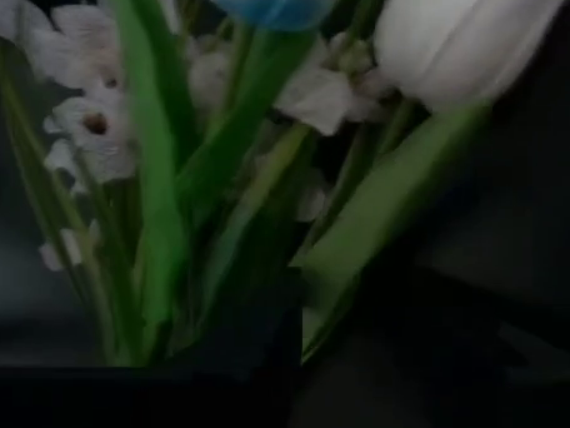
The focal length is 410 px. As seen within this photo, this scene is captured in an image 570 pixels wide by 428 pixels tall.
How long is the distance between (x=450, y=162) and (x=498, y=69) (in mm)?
20

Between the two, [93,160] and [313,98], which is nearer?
[313,98]

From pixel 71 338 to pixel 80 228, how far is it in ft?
0.38

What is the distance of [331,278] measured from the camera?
0.10 meters

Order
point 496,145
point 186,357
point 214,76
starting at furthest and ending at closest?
point 214,76
point 496,145
point 186,357

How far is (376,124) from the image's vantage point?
98 millimetres

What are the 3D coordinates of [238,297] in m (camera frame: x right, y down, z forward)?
(-0.013, 0.023, 0.116)

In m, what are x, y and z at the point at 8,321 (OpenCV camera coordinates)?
(-0.178, 0.069, 0.274)

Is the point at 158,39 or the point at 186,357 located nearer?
the point at 186,357

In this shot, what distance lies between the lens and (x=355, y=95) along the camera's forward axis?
0.10m

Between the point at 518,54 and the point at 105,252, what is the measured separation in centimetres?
12.3

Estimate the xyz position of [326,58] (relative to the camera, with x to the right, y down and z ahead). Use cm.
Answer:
(1.0, -3.7, 9.6)

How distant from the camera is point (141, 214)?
11.9cm

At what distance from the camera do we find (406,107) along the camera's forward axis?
0.09 metres

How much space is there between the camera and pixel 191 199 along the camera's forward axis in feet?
0.36

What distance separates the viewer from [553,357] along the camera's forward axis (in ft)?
0.19

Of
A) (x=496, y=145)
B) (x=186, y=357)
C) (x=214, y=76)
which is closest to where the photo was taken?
(x=186, y=357)

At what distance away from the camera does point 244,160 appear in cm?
10.6

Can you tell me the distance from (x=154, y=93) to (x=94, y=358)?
16.2 centimetres

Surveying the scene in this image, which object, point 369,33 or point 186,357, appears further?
point 369,33

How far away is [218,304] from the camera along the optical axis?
0.377 ft

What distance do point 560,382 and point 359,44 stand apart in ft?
0.26
